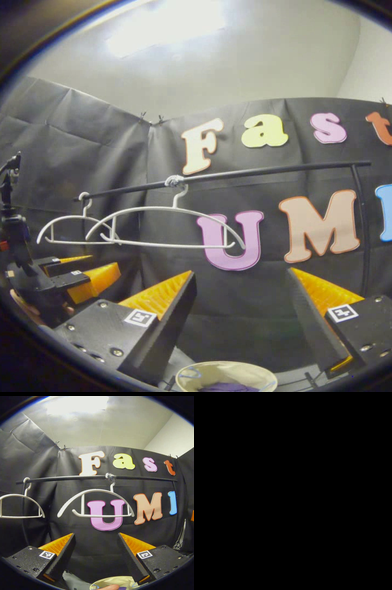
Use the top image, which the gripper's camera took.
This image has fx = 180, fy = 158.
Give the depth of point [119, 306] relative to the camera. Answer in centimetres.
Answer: Roughly 7.7 centimetres.
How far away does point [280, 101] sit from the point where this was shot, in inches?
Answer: Somewhere near 31.7 inches.
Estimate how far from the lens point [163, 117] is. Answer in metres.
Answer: That's 1.168 metres.
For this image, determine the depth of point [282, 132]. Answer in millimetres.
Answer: The camera is 729 millimetres from point [282, 132].
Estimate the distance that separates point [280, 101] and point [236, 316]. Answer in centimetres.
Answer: Best guess: 133.2 centimetres.
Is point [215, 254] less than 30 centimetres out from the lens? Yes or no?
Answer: No
